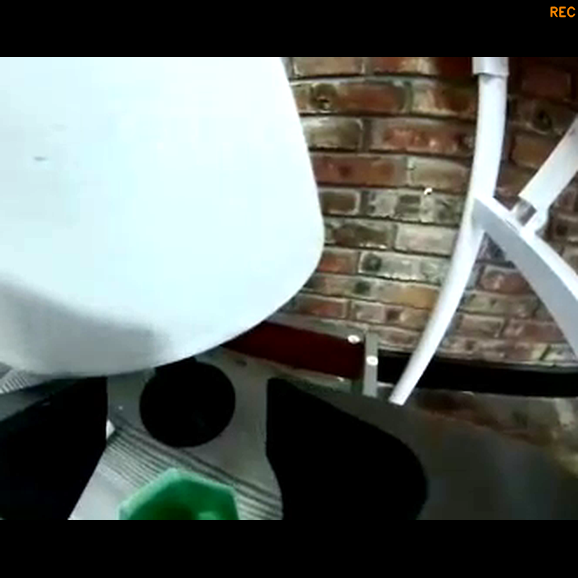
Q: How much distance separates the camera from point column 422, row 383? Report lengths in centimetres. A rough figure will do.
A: approximately 68 cm
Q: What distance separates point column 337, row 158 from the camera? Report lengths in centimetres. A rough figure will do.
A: approximately 42 cm
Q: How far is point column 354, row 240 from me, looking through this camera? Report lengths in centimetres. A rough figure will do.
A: approximately 51 cm
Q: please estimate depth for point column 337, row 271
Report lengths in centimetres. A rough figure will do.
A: approximately 55 cm
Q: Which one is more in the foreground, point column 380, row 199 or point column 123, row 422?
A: point column 123, row 422
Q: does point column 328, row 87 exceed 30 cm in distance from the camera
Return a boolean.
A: true
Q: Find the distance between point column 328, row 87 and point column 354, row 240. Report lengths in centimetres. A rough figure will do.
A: approximately 27 cm
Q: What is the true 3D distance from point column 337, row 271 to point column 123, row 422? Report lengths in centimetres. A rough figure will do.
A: approximately 45 cm
